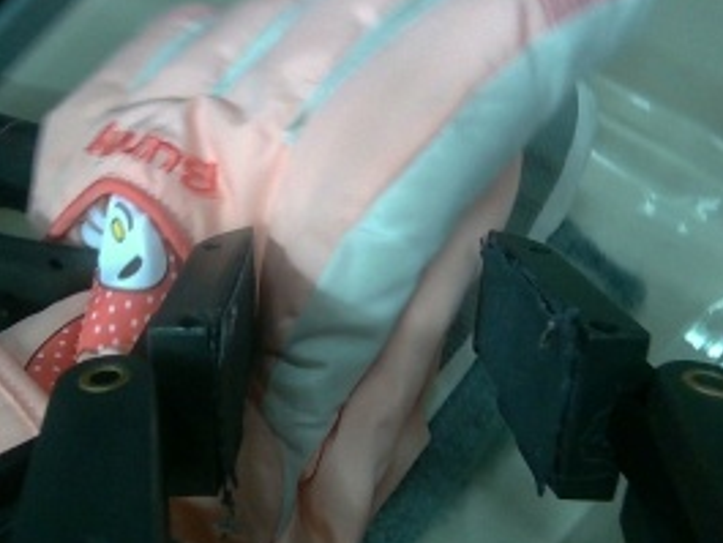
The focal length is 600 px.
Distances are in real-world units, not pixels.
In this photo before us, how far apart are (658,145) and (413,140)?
0.124 m

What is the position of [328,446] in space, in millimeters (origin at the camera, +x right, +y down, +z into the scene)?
(-5, 28, 95)

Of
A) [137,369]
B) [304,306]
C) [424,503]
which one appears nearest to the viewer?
[137,369]

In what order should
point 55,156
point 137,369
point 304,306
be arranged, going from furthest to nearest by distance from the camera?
point 55,156, point 304,306, point 137,369

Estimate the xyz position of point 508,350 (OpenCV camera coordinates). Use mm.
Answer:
(21, 12, 90)

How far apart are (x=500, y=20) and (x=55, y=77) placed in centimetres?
13.6

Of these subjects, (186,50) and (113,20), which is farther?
(113,20)

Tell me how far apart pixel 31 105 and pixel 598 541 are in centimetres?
19.6

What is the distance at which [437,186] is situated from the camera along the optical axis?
0.089 m

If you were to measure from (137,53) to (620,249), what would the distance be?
139mm

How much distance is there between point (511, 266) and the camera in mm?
89

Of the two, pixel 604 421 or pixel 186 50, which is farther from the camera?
pixel 186 50

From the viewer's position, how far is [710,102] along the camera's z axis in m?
0.169

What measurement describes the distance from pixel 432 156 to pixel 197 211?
37 mm

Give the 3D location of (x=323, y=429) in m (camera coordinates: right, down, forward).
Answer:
(-0.006, 0.025, 0.094)

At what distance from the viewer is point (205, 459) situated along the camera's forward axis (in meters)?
0.070

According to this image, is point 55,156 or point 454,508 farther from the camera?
point 454,508

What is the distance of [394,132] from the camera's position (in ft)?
0.290

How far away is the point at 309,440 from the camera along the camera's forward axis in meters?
0.093

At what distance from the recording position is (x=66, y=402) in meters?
0.058

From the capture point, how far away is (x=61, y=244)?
100 mm

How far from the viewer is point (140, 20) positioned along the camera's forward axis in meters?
0.173
